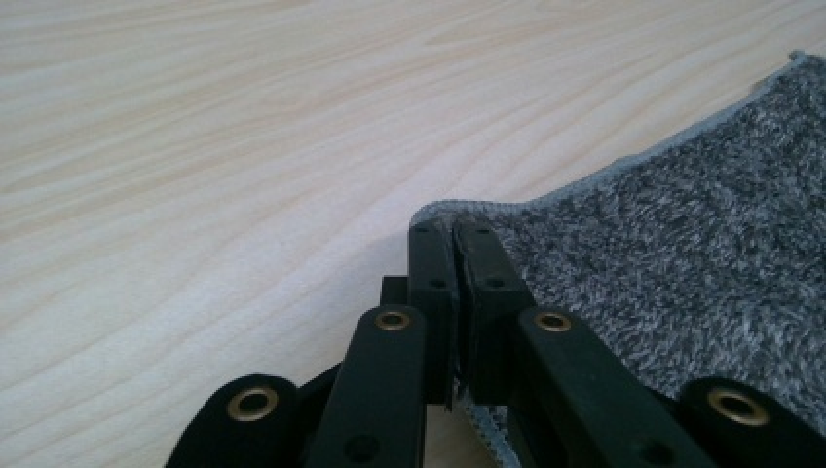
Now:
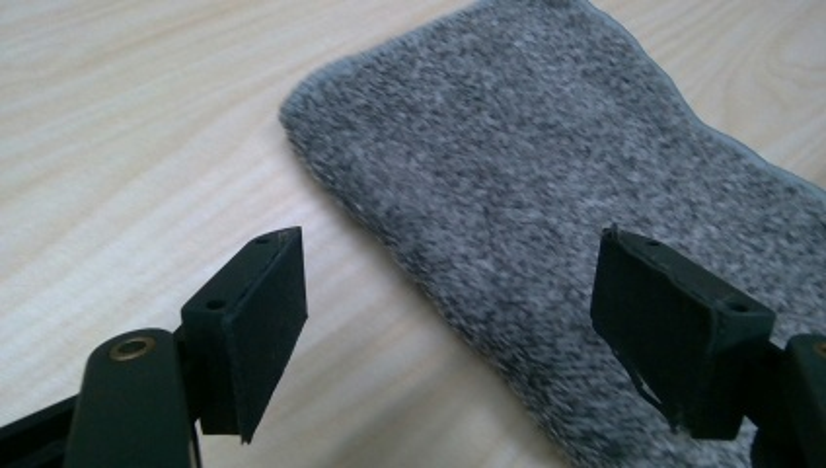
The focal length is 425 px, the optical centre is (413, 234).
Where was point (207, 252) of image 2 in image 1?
hidden
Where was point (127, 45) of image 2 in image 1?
[353, 88]
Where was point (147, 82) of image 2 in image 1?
[371, 121]
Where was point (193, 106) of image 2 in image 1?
[412, 144]
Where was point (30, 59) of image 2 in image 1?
[278, 95]
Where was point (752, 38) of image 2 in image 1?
out of view
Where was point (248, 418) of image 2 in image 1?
on the gripper
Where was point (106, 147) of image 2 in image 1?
[343, 174]
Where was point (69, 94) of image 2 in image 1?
[310, 126]
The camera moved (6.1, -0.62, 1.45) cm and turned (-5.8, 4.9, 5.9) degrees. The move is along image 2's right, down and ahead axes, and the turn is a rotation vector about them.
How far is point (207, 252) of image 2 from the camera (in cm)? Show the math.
Match in image 1: hidden, so can't triangulate
Estimated depth ~ 13.2 cm
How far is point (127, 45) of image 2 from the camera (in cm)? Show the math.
Match in image 1: (353, 88)
Lens distortion: small
With the camera's turn undone = (353, 88) rotated by (5.8, -4.9, -5.9) degrees = (294, 44)
Parallax in x = 294 - 127 = 167 px
Pixels from centre = 294 - 413 = -119 px
Depth = (focal length * move right - pixels from centre * move ahead) / parallax = (425 * 6.1 - (-119) * 1.45) / 167 = (2592.5 - (-172.55)) / 167 = 2765.05 / 167 = 16.6 cm
